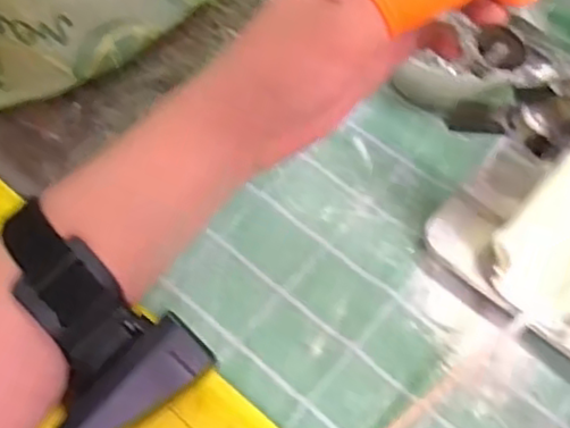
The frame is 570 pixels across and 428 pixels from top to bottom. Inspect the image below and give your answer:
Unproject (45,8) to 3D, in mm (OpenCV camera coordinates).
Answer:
(-134, -116, 409)

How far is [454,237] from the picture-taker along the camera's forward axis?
1.363 feet

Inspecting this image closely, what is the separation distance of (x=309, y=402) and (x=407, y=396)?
0.161 ft

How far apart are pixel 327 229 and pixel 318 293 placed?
0.040 metres

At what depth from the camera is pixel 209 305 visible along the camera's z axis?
1.324 feet

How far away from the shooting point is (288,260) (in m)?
0.421

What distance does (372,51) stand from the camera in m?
0.321

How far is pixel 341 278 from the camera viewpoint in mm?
417

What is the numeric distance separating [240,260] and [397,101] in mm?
152

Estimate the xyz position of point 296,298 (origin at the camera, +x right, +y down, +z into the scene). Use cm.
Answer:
(0.5, 4.4, 40.9)

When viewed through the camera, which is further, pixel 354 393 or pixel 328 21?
pixel 354 393

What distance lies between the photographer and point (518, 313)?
39.2cm

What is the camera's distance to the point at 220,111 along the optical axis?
31.8 centimetres

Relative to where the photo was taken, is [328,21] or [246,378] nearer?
[328,21]

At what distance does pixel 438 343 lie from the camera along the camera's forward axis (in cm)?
40.6

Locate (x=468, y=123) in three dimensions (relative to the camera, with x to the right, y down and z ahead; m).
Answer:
(0.089, -0.045, 0.377)

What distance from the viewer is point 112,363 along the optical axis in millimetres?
321

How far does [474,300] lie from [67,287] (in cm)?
22.6

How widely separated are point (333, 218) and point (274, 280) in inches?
2.10

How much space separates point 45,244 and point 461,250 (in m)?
0.217
